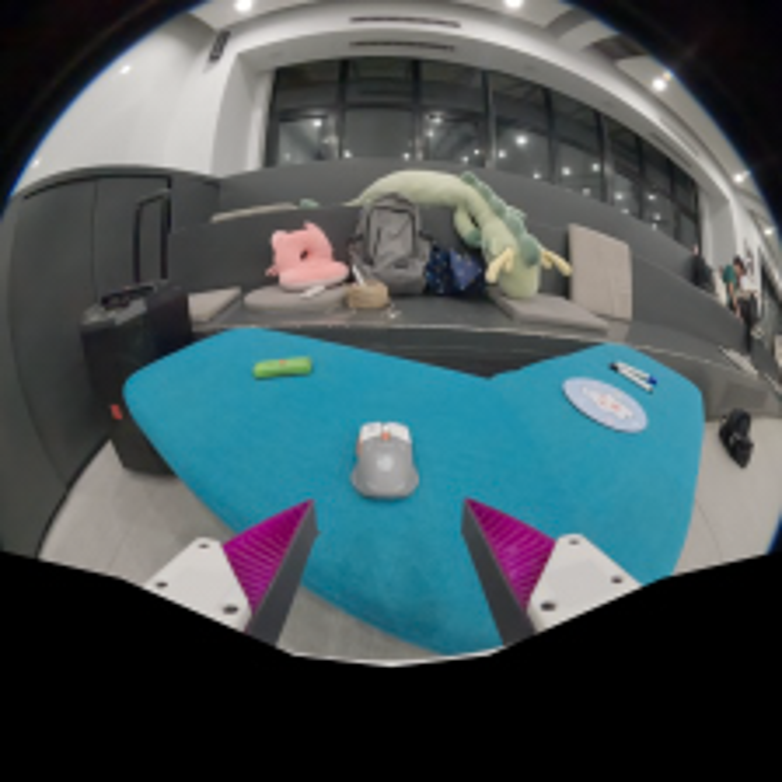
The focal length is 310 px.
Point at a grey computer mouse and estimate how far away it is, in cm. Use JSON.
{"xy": [382, 459], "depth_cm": 30.5}
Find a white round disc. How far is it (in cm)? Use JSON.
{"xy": [605, 403], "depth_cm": 48.4}
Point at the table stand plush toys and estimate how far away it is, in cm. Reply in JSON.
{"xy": [308, 253], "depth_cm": 120.0}
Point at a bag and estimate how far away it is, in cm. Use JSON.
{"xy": [396, 246], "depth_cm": 113.8}
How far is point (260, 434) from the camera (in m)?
0.392
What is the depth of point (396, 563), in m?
0.238
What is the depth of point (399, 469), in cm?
30.5
